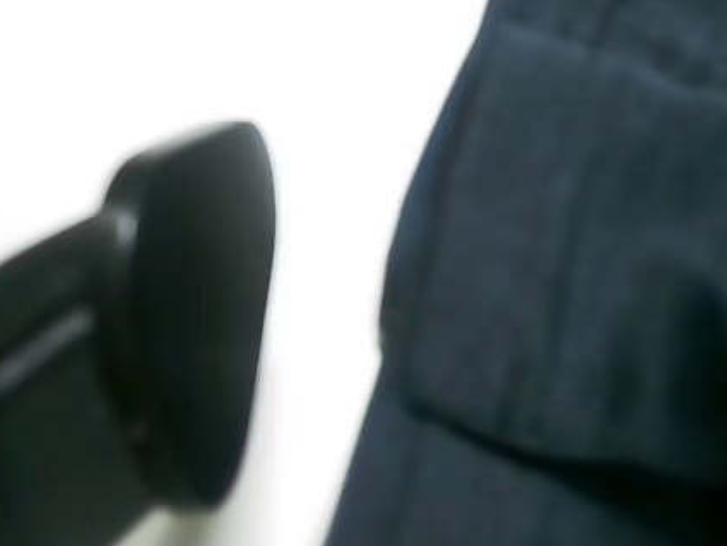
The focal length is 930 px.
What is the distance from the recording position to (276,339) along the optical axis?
0.615ft

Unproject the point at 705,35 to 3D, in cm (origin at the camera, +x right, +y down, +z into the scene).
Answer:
(7.3, -5.1, 18.8)

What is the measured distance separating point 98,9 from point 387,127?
0.071 m

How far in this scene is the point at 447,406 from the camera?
0.174 metres

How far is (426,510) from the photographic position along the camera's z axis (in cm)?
17.2

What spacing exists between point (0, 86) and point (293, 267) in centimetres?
7.7

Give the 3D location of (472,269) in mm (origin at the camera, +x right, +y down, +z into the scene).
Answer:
(22, -1, 181)

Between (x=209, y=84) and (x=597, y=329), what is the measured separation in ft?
0.322

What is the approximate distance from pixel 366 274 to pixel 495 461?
0.148ft

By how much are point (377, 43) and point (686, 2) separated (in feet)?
0.222

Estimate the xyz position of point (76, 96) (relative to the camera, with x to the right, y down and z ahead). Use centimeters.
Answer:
(-5.9, -3.8, 21.1)

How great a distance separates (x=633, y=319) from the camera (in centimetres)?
17.1

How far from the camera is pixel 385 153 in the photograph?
0.643 feet

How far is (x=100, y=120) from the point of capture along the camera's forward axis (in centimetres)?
20.8

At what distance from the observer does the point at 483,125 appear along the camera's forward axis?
190 mm

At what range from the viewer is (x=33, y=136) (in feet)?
0.687

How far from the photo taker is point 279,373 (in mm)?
185
